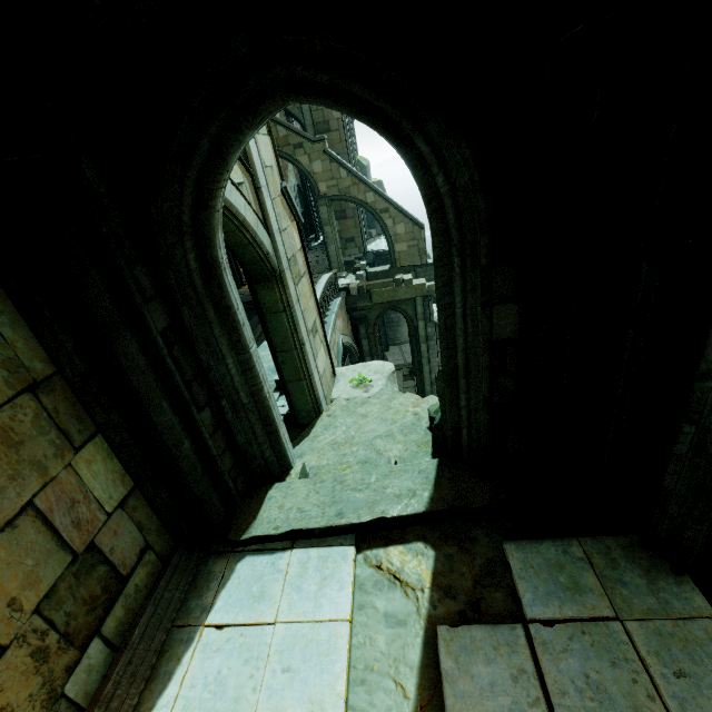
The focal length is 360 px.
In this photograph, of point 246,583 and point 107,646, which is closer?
point 107,646

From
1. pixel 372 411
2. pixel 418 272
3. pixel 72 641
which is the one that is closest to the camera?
pixel 72 641

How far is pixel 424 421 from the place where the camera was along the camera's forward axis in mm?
6895

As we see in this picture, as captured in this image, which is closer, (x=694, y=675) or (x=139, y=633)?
(x=694, y=675)

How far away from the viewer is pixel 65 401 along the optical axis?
329cm

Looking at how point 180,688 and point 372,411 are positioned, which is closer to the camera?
point 180,688

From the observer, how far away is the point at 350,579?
3.92m

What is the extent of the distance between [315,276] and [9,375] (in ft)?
68.2

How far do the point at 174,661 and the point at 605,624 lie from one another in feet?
13.5

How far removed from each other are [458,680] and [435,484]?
195 centimetres

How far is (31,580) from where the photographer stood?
2826mm

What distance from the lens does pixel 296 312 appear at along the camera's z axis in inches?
323

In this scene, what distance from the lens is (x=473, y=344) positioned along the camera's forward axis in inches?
159

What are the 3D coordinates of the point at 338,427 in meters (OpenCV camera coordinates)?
(-0.39, 1.63, 8.06)

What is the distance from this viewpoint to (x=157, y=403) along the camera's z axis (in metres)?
3.64

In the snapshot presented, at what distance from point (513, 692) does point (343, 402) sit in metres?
7.15

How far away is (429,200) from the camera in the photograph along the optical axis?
354cm

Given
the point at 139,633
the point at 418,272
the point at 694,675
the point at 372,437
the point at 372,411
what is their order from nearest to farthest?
the point at 694,675
the point at 139,633
the point at 372,437
the point at 372,411
the point at 418,272

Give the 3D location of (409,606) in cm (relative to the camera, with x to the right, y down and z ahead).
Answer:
(55, 256, 363)

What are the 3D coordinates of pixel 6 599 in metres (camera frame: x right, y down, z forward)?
(-2.60, 1.80, 2.64)

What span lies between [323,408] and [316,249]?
24.2 m

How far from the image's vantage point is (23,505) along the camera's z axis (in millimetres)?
2840

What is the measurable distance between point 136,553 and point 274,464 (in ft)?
6.18
